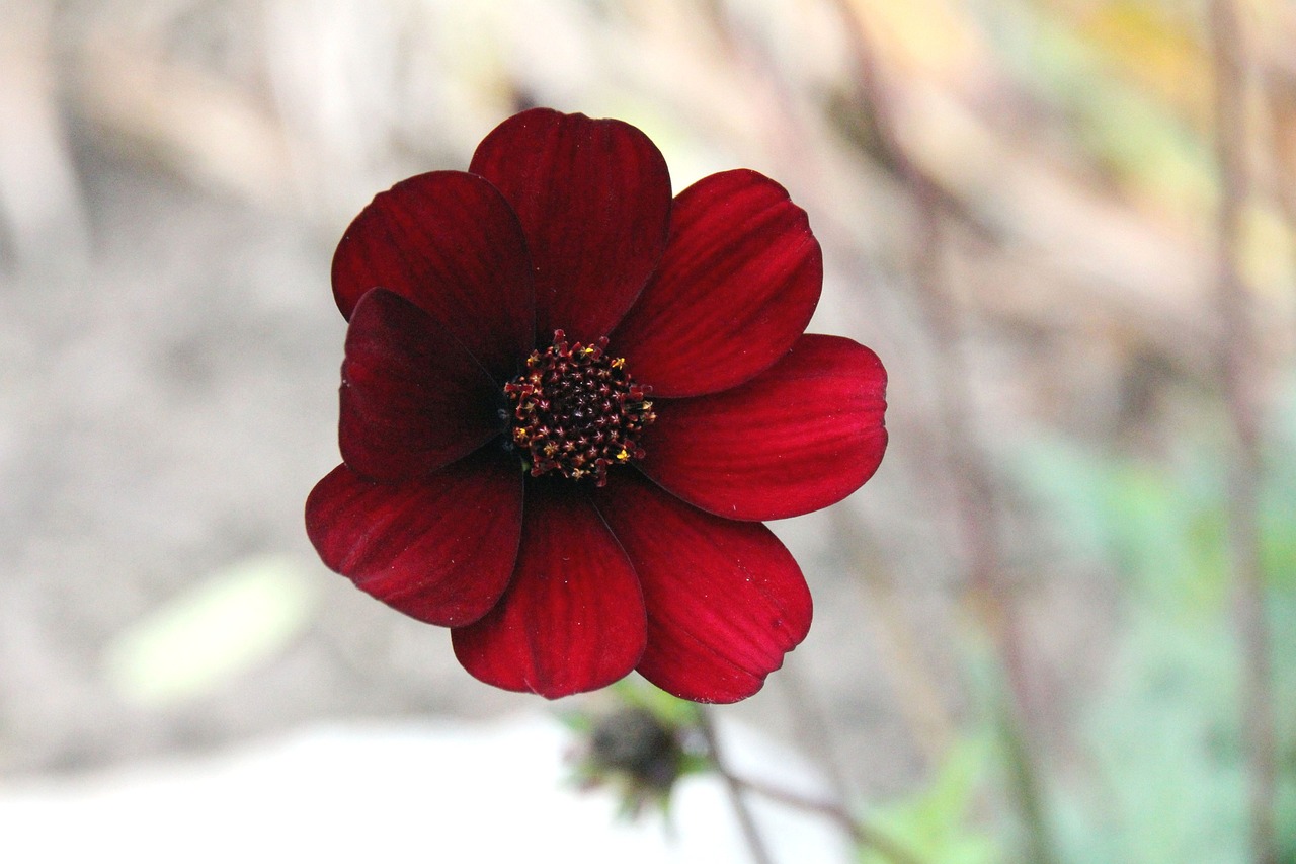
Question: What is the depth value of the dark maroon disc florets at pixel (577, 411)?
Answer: I'd estimate 136 mm.

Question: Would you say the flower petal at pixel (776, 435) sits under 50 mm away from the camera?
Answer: No

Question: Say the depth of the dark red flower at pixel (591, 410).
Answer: Depth: 135 mm.

